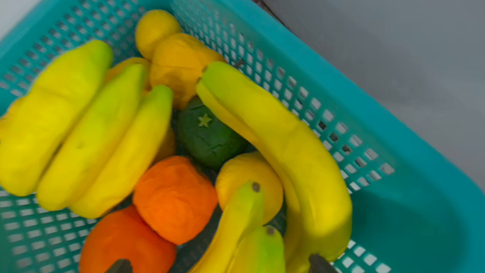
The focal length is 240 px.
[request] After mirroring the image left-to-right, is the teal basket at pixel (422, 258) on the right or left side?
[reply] Left.
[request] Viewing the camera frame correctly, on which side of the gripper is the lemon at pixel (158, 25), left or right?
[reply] Left.
